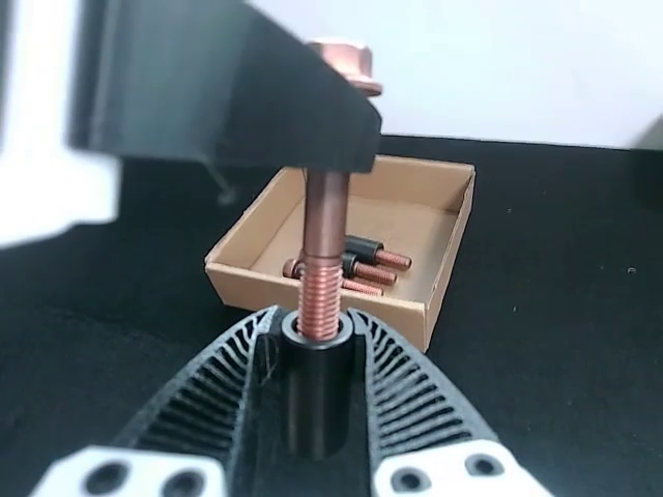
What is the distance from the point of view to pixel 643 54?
0.378m

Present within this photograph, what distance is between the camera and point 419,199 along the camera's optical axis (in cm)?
38.8

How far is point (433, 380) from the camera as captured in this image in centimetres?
9.9

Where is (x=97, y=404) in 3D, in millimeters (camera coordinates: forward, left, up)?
(296, 154, -98)

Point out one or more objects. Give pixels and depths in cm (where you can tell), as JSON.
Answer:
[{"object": "black sleeve", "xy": [316, 405], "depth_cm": 11.9}, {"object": "box", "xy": [445, 229]}]

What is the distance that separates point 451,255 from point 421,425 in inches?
9.83

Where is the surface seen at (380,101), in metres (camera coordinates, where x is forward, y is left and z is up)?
(0.485, -0.040, 0.152)

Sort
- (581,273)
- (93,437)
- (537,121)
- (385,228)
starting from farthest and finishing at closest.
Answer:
(537,121) → (385,228) → (581,273) → (93,437)

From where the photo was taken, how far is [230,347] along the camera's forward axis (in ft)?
0.358

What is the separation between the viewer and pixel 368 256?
0.347 metres

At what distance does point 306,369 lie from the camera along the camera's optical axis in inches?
4.55

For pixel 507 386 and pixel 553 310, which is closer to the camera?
pixel 507 386

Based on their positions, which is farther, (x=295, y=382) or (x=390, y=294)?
(x=390, y=294)

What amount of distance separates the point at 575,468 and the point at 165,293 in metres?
0.295

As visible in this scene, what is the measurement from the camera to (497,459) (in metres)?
0.078

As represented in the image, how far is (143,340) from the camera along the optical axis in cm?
33.1

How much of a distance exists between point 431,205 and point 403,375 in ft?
0.980

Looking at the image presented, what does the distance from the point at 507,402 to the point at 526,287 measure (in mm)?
92
